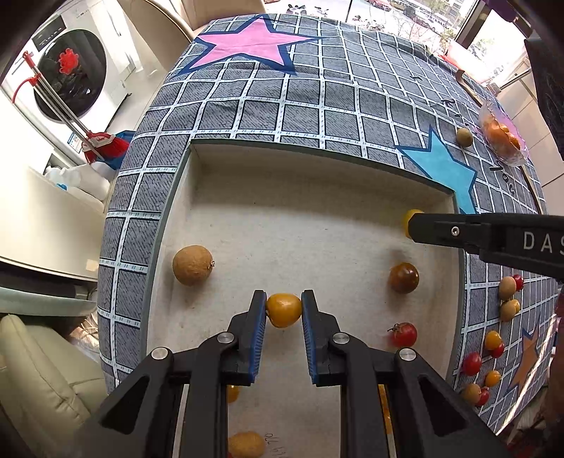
Question: For this image, determine the depth of the point at <258, 110>. No need to be exact.
Answer: 18 centimeters

Question: What is the depth value of the point at <121, 357>? No need to be exact.
Answer: 12 centimeters

Question: How far away does the point at <355, 196> sit from the point where this was shot? No need to be exact.
Answer: 16 centimeters

Question: what is distance of the point at <154, 260> to the camera
No need to be exact.
Answer: 11 centimeters

Question: distance camera the point at <133, 287>
No need to be exact.
Answer: 13 centimeters

Question: Give me the range from the camera to the point at <443, 377>. No need to be exact.
Answer: 10 centimeters

